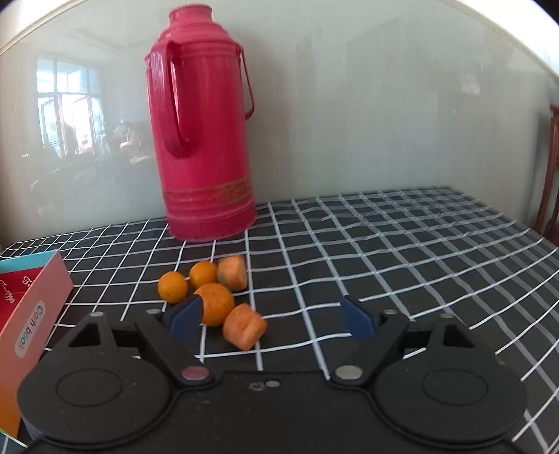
- Is the point at (338, 277) nearer the camera than the point at (253, 338), or is it the reverse?
= point at (253, 338)
- The point at (211, 157) — depth? Give it in inches. Leave out the unit.
= 12.5
- Which one is less deep in the scene, the point at (457, 226) or the point at (454, 130)?
= point at (457, 226)
- is the point at (145, 49) closer than 7.1 inches to the camera
= No.
- How far from the camera would you say the point at (87, 124) is? Give it in inches. Leave out the unit.
= 15.0
- What's the spatial distance between the point at (454, 130) and the point at (253, 338)? Give it in inches. Leave out the unit.
= 25.5
- Judging from the image, how far is the point at (338, 277) from the point at (457, 226)? Give it in inches. Leave out the unit.
= 9.7
